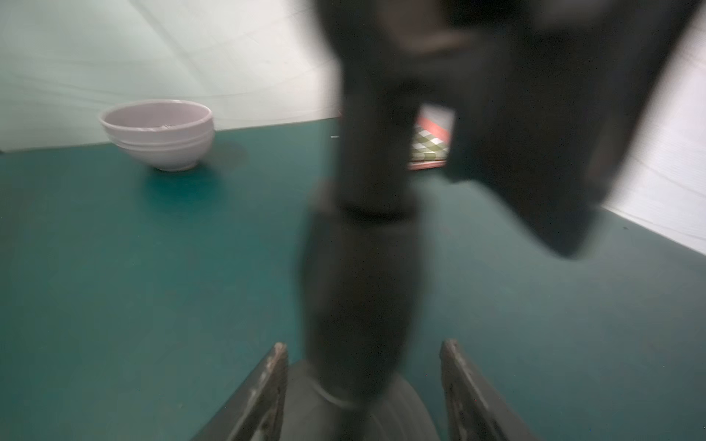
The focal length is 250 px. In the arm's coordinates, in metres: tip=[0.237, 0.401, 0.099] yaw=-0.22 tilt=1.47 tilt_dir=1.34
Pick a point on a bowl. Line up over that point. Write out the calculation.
Bowl: at (163, 132)
Where the gripper would land: (359, 357)
Error right in the picture ≈ -0.239 m
Error up in the picture ≈ 0.248 m
Picture right, in the arm's axes = (cos(yaw), sin(yaw)) = (cos(-0.22), sin(-0.22)) = (0.976, -0.218)
Picture up, in the arm's axes = (-sin(yaw), cos(yaw)) = (0.218, 0.976)
Move = error right * picture right + error up * picture up = -0.239 * (0.976, -0.218) + 0.248 * (0.218, 0.976) = (-0.179, 0.294) m
Target = tip + move = (0.237, 0.401) + (-0.179, 0.294) = (0.058, 0.695) m
Length of the move = sqrt((-0.179)^2 + 0.294^2) = 0.344 m
Lined up before the move (within 0.02 m)? 0.344 >= 0.02, so no
